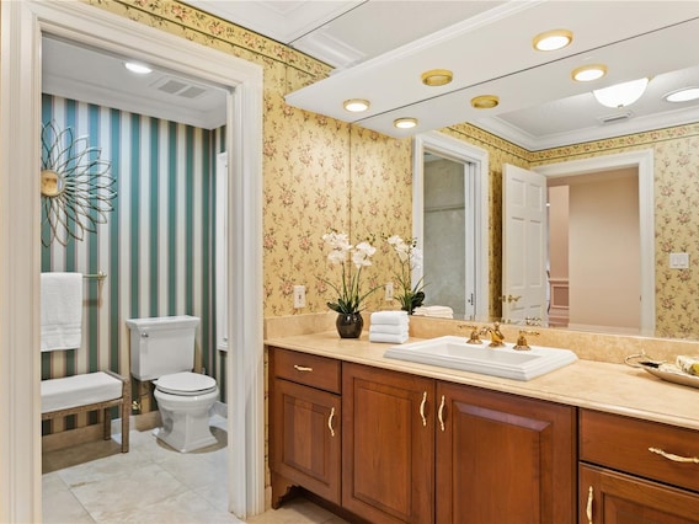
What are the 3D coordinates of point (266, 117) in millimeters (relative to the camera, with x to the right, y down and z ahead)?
(-415, -725, 2332)

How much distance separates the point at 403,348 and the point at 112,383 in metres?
2.19

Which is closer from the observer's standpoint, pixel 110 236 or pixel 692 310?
pixel 692 310

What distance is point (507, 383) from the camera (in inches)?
57.2

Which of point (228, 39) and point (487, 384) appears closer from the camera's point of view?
point (487, 384)

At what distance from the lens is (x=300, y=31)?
93.1 inches

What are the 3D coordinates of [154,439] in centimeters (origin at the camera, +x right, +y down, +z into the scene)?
(-138, 126, 332)

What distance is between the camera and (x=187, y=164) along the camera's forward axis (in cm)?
383

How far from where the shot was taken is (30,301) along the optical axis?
5.44 feet

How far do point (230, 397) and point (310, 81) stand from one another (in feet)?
5.64

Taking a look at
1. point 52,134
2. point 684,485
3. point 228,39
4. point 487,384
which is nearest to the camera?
point 684,485

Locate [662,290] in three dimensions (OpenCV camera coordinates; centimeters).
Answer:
(113, 10, 164)

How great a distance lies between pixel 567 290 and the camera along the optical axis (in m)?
1.82

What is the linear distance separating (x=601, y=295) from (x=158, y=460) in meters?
2.73

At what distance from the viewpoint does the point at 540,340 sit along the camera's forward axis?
1949 mm

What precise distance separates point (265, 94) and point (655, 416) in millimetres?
2092

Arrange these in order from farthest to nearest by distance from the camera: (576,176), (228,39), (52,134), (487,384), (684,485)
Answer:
(52,134) > (228,39) > (576,176) > (487,384) > (684,485)

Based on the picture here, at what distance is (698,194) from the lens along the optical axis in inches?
61.1

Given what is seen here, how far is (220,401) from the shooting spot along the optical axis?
12.7 feet

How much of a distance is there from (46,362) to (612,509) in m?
3.32

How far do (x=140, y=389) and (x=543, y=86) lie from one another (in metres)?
3.37

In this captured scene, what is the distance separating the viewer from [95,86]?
126 inches

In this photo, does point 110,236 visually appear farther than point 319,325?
Yes
